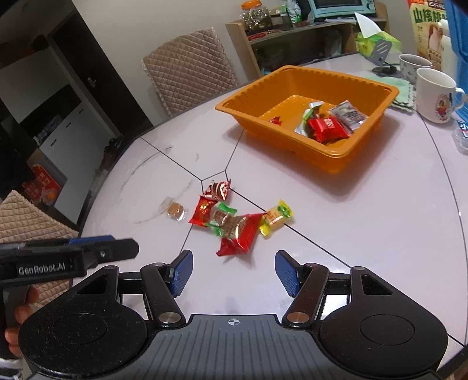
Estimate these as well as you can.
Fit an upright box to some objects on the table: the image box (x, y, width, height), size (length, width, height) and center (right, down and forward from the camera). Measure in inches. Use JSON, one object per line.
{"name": "yellow candy packet", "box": [259, 200, 35, 36], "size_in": [1.8, 1.0, 0.6], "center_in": [2.0, 1.4, 10.5]}

